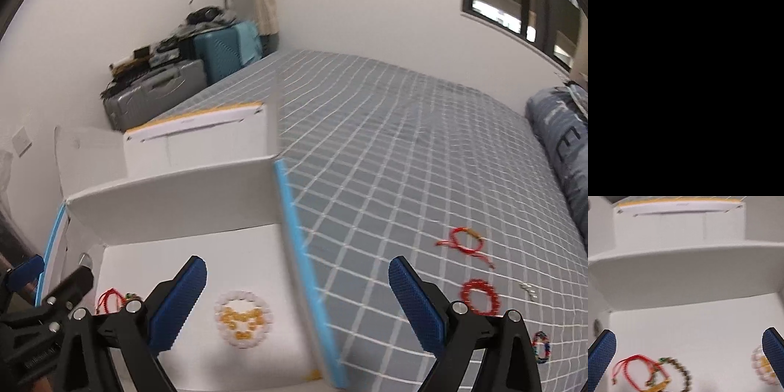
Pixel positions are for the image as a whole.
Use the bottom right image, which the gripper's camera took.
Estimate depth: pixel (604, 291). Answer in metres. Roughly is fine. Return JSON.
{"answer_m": 0.25}
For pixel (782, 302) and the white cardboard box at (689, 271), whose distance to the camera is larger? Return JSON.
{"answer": "pixel (782, 302)"}
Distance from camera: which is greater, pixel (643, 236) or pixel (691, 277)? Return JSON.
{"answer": "pixel (643, 236)"}
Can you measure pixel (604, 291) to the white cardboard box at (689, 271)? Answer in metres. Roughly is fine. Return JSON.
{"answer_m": 0.13}
